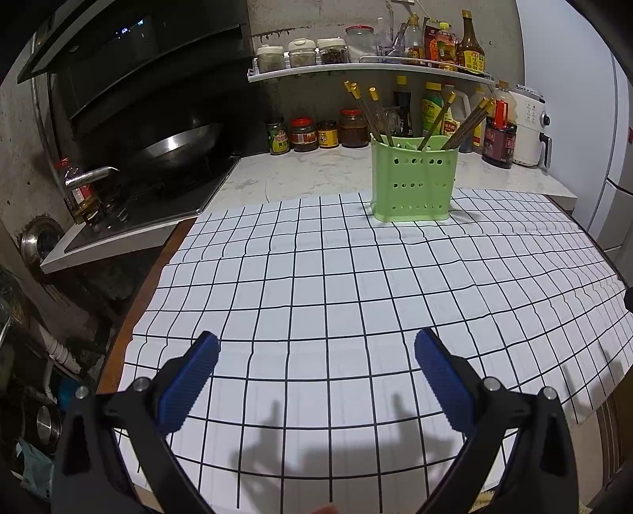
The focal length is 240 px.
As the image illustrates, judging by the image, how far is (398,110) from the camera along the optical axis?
0.666 meters

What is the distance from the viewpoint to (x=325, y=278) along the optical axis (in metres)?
0.315

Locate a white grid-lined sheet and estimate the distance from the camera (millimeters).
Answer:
[336,285], 304 millimeters

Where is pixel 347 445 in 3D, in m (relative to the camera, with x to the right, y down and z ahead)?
(0.027, 0.152, 0.165)

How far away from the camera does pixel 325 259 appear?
34.1 centimetres

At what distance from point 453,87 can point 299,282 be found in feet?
2.811

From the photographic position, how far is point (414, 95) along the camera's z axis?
25.12 inches

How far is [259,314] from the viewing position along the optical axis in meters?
0.283

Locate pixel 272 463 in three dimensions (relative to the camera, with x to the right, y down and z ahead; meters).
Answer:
(-0.037, 0.170, 0.156)

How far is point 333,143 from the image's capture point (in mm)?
751

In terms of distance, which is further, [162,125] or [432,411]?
[162,125]

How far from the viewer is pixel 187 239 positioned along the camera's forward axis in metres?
0.433

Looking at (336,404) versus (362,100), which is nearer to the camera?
(336,404)

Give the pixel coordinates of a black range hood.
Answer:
(131,67)

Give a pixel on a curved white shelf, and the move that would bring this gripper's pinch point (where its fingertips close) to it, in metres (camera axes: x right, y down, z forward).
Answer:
[356, 67], offset (0.115, -0.600, 0.381)

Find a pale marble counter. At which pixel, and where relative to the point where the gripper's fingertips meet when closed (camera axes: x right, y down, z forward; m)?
(301, 178), offset (-0.036, -0.255, 0.450)

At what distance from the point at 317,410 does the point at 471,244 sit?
322mm

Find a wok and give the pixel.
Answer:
(178, 146)

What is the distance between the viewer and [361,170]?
0.587m

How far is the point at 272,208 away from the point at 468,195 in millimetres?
427

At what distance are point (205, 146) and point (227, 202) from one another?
0.225m

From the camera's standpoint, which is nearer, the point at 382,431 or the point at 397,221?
the point at 382,431
